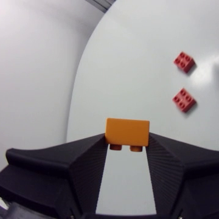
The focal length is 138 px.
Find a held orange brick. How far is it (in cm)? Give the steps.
Position in the image: (127, 131)
Endpoints: (126, 145), (127, 119)
Size in pixels = sqrt((127 - 126)^2 + (145 - 119)^2) = 26 px
Real size: about 1.9 cm
Depth = focal length * real size / size in pixels = 138 * 1.9 / 26 = 10.1 cm
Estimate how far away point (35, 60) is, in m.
0.541
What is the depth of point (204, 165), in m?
0.036
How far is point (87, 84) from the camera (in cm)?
54.2
